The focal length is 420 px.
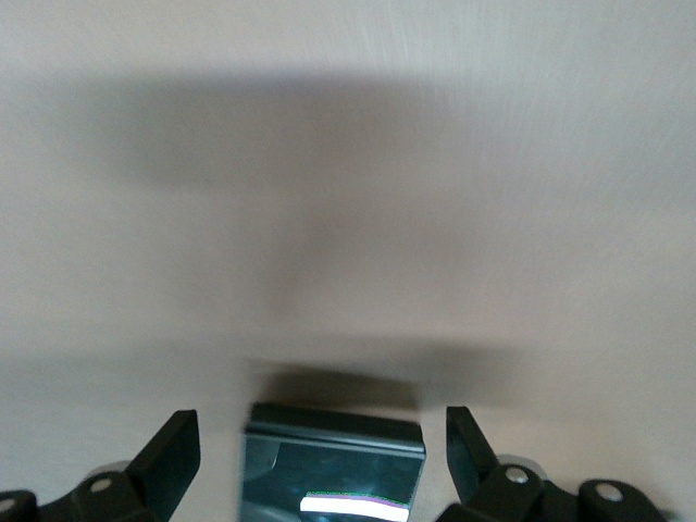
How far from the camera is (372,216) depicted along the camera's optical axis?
137 millimetres

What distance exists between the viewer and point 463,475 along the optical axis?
125 millimetres

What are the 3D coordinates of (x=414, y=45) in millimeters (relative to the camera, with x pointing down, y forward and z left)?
(-62, 118, -18)

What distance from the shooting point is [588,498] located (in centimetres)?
9.4

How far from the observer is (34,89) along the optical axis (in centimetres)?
12.5

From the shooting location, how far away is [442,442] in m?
0.171

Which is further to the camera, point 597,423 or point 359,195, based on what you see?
point 597,423

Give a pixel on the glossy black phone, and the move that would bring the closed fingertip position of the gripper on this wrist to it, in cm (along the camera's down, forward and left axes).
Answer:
(332, 468), offset (1.5, -1.2, -0.4)

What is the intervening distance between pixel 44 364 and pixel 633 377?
0.226 m

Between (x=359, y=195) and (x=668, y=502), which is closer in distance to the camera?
(x=359, y=195)

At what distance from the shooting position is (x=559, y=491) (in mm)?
106

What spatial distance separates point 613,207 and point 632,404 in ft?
0.269

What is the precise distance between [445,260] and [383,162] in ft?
0.128

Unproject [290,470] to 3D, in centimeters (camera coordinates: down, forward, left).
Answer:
(7.6, 15.3, 2.2)

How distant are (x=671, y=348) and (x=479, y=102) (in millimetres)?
115

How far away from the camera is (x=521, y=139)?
0.127m

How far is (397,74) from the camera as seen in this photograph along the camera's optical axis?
0.398 ft

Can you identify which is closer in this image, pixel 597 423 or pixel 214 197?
pixel 214 197
